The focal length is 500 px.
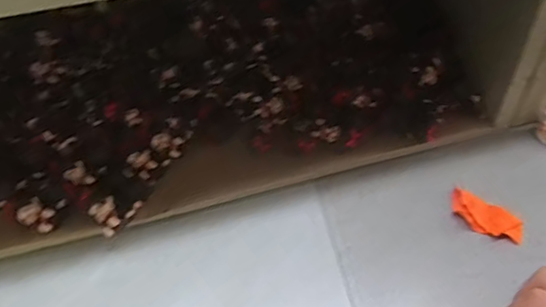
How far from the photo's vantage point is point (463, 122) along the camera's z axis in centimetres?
46.9

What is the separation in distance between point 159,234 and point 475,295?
265 millimetres

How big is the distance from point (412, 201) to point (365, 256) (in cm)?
6.7

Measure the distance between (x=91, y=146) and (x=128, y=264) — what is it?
0.371 feet

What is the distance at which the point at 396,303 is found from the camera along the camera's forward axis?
379mm

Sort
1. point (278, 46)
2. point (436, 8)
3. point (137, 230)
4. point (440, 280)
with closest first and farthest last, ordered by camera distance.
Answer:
point (440, 280)
point (137, 230)
point (436, 8)
point (278, 46)

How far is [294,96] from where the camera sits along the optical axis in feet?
1.647

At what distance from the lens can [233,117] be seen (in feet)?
1.601

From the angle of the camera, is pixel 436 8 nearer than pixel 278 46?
Yes

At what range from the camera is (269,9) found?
550 mm

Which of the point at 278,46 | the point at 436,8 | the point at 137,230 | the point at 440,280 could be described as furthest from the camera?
the point at 278,46

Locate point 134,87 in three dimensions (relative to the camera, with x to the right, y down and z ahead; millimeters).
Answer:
(-128, -61, 511)

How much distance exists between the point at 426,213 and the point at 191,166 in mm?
213

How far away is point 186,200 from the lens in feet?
1.458

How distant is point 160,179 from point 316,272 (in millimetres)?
158

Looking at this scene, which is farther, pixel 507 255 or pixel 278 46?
pixel 278 46

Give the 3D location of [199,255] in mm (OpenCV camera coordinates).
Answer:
(-58, 84, 410)

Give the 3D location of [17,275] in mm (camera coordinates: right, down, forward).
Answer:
(-199, 99, 422)

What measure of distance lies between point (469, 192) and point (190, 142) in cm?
25.8

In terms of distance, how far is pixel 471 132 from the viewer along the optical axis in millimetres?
463

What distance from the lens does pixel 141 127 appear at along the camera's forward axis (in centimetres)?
48.2

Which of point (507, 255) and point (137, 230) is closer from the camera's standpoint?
point (507, 255)

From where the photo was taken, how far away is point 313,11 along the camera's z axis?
0.553 metres
